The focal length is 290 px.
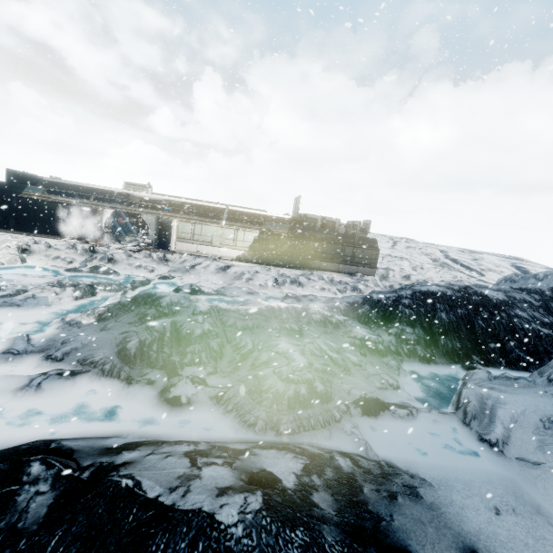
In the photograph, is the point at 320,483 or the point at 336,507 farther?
the point at 320,483

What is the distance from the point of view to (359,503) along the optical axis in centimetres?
459

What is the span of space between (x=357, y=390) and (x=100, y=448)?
651cm

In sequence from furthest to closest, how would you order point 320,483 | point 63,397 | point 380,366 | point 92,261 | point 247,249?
point 247,249, point 92,261, point 380,366, point 63,397, point 320,483

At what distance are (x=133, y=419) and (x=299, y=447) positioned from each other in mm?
3822

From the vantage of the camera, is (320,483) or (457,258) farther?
(457,258)

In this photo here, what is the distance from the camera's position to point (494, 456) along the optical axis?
692 cm

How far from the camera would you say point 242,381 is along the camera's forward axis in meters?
7.86

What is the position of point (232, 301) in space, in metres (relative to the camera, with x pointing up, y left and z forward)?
(-1.46, 2.55, 16.79)

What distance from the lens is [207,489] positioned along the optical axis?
372 centimetres

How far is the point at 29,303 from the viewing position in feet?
38.3

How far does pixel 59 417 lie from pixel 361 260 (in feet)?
79.3

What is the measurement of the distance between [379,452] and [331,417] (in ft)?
4.09

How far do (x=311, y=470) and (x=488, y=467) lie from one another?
481 centimetres

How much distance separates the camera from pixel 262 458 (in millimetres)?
4841

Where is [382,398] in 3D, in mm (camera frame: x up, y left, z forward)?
(-3616, -3163, 8625)

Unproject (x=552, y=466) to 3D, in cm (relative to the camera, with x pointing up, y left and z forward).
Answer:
(-421, -613, 640)

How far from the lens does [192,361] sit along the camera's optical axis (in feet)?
27.3

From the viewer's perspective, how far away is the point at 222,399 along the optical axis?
24.1ft

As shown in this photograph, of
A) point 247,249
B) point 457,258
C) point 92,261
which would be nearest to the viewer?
point 92,261

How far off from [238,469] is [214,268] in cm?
1815

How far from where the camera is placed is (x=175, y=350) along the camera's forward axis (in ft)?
28.1

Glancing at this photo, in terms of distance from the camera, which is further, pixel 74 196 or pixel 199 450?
pixel 74 196
